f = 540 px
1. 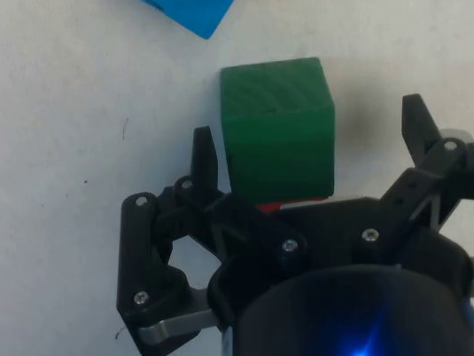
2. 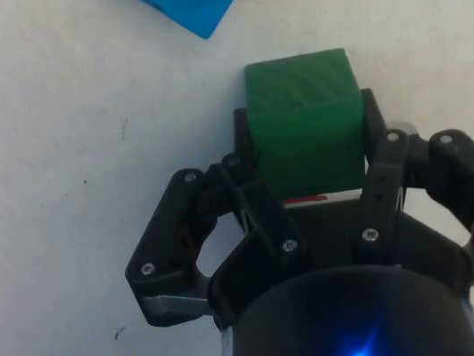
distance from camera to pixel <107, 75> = 26.5 cm
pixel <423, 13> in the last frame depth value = 25.3 cm
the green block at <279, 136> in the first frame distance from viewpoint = 22.5 cm
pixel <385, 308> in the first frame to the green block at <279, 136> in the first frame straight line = 12.3 cm
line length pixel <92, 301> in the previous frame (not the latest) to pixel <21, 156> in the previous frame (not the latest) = 12.1 cm
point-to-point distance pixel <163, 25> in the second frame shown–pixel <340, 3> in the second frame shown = 8.1 cm
